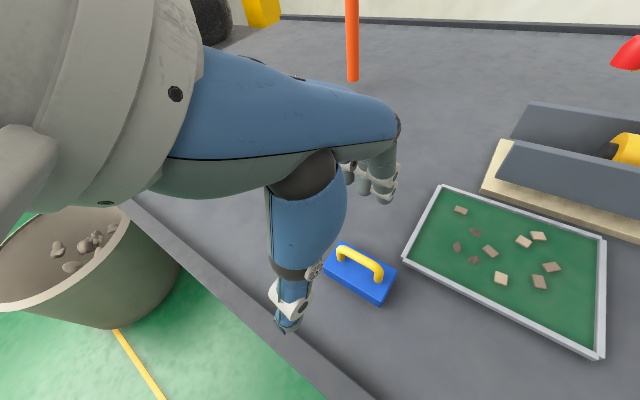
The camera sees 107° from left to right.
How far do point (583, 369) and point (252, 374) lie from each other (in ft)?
3.704

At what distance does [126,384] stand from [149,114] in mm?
1567

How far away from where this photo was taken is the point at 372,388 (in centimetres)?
27.6

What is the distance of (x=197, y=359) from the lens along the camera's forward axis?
110.4 cm

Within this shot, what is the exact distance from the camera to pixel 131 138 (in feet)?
0.200

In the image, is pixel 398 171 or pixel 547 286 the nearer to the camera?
pixel 398 171

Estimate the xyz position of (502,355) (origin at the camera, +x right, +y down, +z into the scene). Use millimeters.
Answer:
(215, 183, 280)

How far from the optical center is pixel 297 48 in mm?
1037

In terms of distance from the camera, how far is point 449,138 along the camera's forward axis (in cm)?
53.5

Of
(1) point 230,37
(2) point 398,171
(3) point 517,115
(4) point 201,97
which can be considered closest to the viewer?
(4) point 201,97

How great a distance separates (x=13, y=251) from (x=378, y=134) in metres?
1.766

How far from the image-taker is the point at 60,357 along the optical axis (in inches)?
46.77

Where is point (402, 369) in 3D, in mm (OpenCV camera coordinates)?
(98, 202, 284)

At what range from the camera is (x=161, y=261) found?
4.169 feet

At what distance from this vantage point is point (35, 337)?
1270 millimetres

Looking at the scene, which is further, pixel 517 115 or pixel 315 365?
pixel 517 115

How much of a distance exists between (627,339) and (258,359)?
1.160 metres

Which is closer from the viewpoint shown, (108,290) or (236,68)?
(236,68)

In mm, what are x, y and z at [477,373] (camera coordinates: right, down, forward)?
(180, 199, 273)

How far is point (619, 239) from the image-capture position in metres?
0.347

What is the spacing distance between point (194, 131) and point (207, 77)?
0.019m

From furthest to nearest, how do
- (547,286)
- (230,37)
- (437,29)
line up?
1. (230,37)
2. (437,29)
3. (547,286)

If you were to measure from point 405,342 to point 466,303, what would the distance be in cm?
10.0
